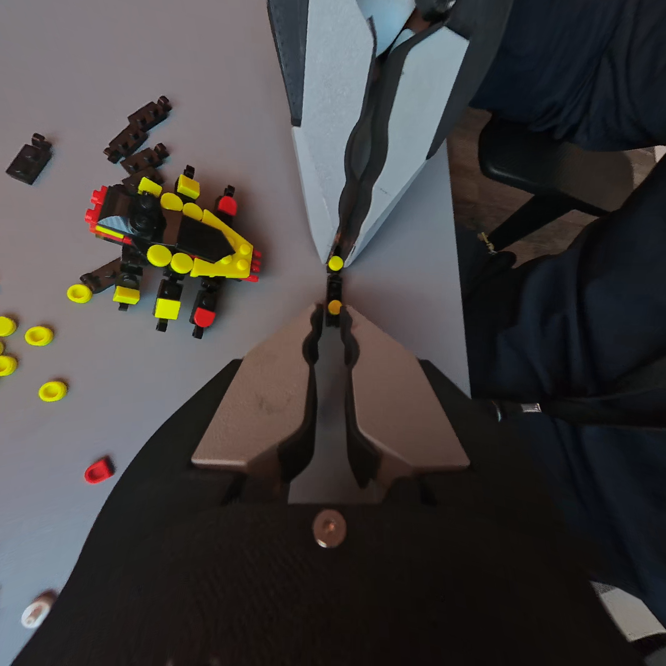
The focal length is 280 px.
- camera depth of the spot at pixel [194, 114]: 15.2 centimetres
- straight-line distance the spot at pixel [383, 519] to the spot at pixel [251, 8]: 27.2 centimetres
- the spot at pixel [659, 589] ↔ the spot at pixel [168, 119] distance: 39.4 centimetres
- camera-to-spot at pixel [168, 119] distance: 14.8 centimetres
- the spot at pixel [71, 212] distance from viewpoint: 12.8 centimetres
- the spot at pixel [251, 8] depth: 17.3 centimetres
